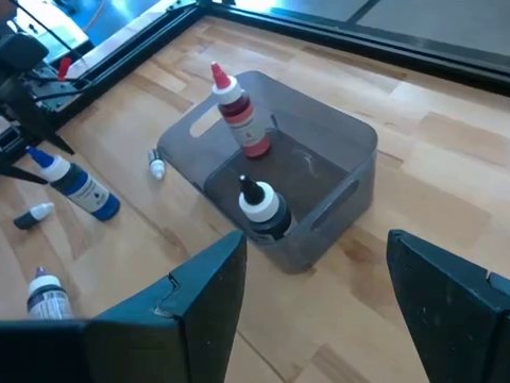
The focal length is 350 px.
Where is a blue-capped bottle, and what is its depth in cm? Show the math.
Pixel: (67, 177)
Endpoints: (28, 149), (116, 213)
Size in pixels = √((116 − 28)² + (213 − 149)²) = 109 px
Real size ≈ 11.5 cm
Depth = focal length × real size ÷ size in pixels = 350 × 11.5 ÷ 109 = 36.9 cm
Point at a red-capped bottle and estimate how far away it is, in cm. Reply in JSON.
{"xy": [235, 106], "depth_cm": 35.4}
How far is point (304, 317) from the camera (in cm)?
29.5
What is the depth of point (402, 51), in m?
0.434
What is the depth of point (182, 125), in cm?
36.8
